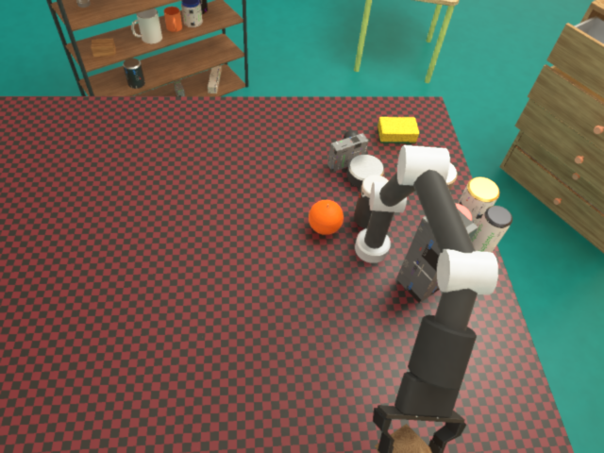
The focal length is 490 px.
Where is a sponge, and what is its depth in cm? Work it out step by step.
Position in the image: (397, 130)
Opposite edges: (377, 130), (417, 130)
Size in pixels = 417 - 377 = 40 px
Actual size ≈ 9.9 cm
Depth = focal length * actual size / size in pixels = 490 * 9.9 / 40 = 121.3 cm
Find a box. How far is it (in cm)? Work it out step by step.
Position in the image: (346, 151)
Opposite edges: (328, 158), (366, 146)
Size in pixels = sqrt((366 - 328)^2 + (158 - 146)^2) = 40 px
Actual size ≈ 9.4 cm
Depth = focal length * actual size / size in pixels = 490 * 9.4 / 40 = 115.2 cm
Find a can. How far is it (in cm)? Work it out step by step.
Position in the image: (363, 169)
Opposite edges: (347, 177), (380, 160)
Size in pixels = sqrt((380 - 347)^2 + (177 - 160)^2) = 37 px
Actual size ≈ 9.0 cm
Depth = focal length * actual size / size in pixels = 490 * 9.0 / 37 = 119.2 cm
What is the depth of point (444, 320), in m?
0.611
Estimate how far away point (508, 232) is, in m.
2.061
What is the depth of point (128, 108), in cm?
126.6
